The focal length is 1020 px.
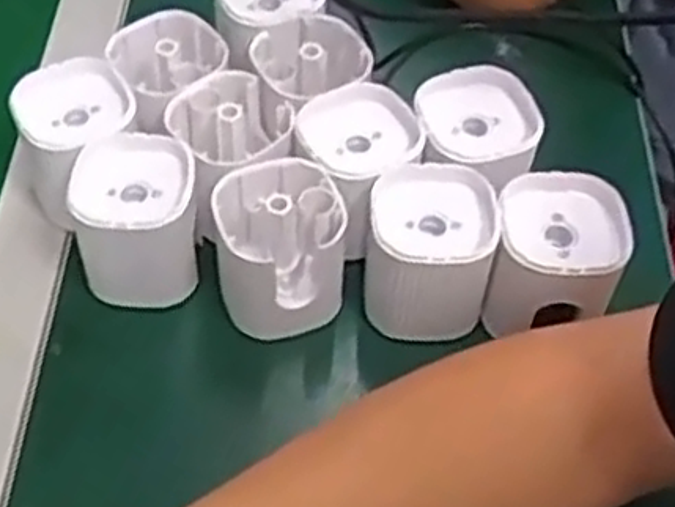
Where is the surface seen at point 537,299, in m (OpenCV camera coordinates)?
(0.085, 0.020, 0.442)

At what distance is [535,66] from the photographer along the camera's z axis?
1.972 ft

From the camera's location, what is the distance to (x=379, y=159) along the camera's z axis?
18.82 inches

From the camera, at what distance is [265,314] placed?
480 mm

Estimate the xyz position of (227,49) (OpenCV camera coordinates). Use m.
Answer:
(-0.055, -0.102, 0.506)

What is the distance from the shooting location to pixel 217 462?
18.57 inches

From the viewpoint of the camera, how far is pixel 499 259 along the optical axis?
442 millimetres

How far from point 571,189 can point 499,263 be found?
0.164ft

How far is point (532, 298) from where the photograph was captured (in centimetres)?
44.2

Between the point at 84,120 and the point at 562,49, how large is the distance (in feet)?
0.89

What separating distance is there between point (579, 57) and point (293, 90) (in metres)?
0.18

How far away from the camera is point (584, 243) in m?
0.45

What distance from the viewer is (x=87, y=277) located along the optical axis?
0.48 m

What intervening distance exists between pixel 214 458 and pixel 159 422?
0.03 m

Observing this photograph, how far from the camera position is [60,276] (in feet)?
1.57

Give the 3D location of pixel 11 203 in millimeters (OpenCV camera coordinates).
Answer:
(-169, -26, 520)

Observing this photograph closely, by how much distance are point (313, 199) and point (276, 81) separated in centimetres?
8.1

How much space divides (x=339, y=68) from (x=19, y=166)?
0.18m
